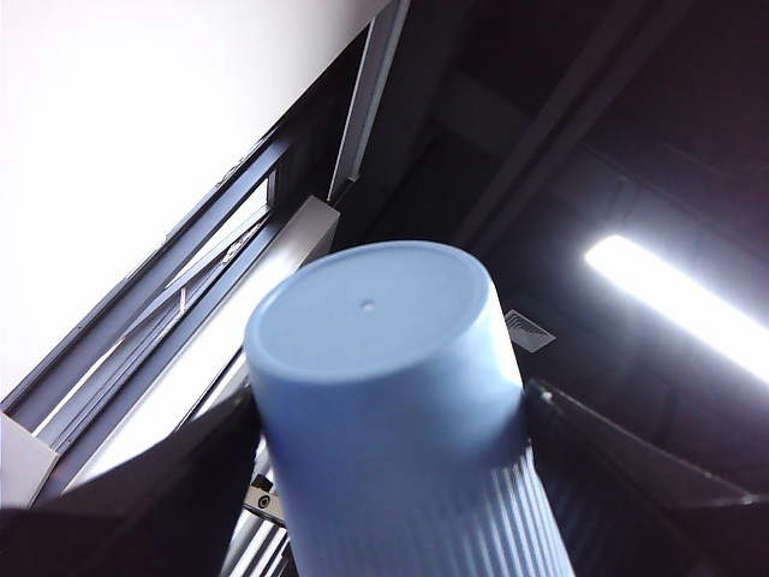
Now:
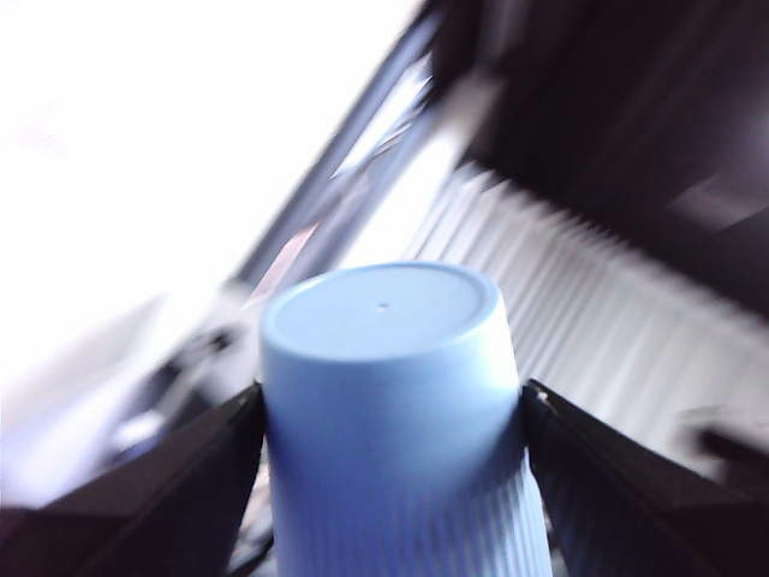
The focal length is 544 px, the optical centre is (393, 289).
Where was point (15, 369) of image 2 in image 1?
out of view
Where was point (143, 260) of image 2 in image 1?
out of view
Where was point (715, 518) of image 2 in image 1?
on the gripper
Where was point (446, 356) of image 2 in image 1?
moved
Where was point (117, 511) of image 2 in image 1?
on the gripper
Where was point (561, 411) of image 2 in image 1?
on the gripper
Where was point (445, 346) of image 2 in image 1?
moved
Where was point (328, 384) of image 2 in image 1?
moved
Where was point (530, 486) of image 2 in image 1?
moved
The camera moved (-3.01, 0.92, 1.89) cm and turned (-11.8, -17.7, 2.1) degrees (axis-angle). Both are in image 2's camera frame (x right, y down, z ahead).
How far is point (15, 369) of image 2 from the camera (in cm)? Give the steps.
In image 1: out of view, so can't triangulate
Estimated depth ≈ 99.4 cm
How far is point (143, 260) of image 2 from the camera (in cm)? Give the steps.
In image 1: out of view, so can't triangulate
Estimated depth ≈ 118.9 cm
